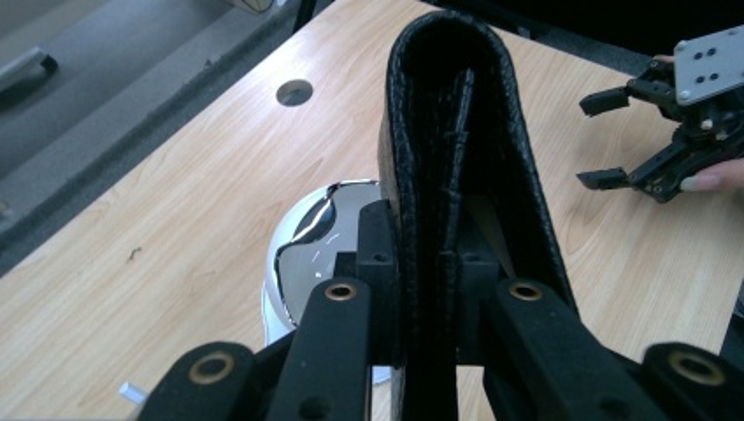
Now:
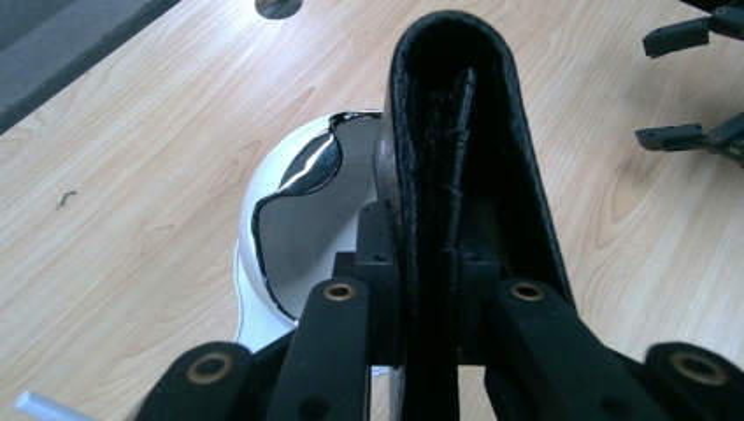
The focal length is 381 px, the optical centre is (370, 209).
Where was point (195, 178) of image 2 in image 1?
[231, 233]
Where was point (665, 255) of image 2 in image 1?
[612, 280]
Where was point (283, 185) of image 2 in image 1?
[296, 236]
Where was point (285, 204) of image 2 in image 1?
[298, 251]
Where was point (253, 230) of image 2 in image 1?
[275, 268]
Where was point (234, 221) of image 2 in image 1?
[261, 266]
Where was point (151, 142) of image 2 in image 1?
[197, 208]
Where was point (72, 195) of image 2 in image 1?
[138, 251]
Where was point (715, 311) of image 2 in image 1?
[655, 325]
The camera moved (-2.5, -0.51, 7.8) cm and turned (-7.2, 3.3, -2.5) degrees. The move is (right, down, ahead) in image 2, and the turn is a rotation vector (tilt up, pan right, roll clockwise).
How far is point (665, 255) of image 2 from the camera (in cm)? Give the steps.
Same point in image 1: (612, 280)
Lens distortion: small
Without the rotation = (612, 280) rotated by (7.2, -3.3, 2.5) degrees = (577, 239)
Shift in x = 577 − 665 = -88 px
Pixels from centre = 577 − 370 = 207 px
Depth = (focal length × move right − pixels from centre × move ahead) / shift = (381 × (-2.5) − 207 × 7.8) / (-88) = (-952.5 − 1614.6) / (-88) = -2567.1 / (-88) = 29.2 cm
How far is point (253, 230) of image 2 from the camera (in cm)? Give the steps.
Same point in image 1: (275, 268)
Lens distortion: small
Without the rotation = (275, 268) rotated by (7.2, -3.3, 2.5) degrees = (251, 216)
Shift in y = 216 − 230 = -14 px
Pixels from centre = 216 − 209 = 7 px
Depth = (focal length × move down − pixels from centre × move ahead) / shift = (381 × (-0.51) − 7 × 7.8) / (-14) = (-194.31 − 54.6) / (-14) = -248.91 / (-14) = 17.8 cm
